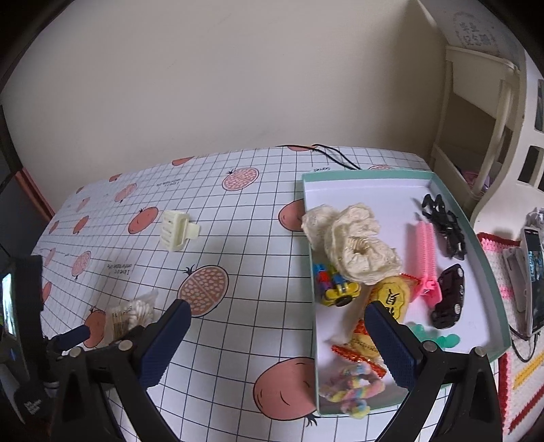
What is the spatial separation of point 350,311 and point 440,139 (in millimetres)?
493

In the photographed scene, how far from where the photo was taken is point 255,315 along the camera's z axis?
205 mm

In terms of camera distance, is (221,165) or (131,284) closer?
(131,284)

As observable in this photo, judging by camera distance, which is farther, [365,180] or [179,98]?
[179,98]

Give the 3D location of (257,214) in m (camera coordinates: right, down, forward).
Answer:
(-0.025, -0.036, 0.295)

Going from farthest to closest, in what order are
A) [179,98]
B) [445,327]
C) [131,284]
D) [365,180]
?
[179,98]
[365,180]
[131,284]
[445,327]

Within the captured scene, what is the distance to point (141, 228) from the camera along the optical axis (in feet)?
1.046

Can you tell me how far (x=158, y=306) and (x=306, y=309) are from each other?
177mm

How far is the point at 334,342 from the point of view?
17.3 centimetres

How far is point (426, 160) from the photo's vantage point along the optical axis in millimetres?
424

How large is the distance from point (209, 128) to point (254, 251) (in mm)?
393

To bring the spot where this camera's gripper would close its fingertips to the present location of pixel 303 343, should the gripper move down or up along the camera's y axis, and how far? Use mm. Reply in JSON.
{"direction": "down", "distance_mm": 61}

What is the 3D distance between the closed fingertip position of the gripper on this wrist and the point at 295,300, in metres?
0.087

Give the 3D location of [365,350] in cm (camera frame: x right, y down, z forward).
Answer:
(7.5, 9.1, 14.6)

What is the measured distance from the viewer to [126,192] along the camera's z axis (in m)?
0.418

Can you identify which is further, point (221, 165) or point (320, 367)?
point (221, 165)

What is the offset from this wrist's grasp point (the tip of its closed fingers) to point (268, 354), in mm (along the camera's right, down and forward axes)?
(-8, 72, 48)

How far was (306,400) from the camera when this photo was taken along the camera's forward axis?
0.145 metres

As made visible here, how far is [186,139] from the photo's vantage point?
0.490 metres

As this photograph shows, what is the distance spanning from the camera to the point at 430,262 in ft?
0.591

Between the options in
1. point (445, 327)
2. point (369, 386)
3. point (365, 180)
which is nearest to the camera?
point (369, 386)

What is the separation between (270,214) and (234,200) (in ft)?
0.231

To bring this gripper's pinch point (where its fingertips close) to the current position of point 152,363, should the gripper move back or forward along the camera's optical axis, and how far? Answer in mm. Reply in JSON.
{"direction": "back", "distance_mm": 69}

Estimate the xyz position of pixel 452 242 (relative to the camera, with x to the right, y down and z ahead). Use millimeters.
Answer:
(218, 3, 191)

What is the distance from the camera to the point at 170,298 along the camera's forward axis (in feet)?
0.743

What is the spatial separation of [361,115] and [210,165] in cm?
36.0

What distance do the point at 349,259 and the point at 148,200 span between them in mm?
399
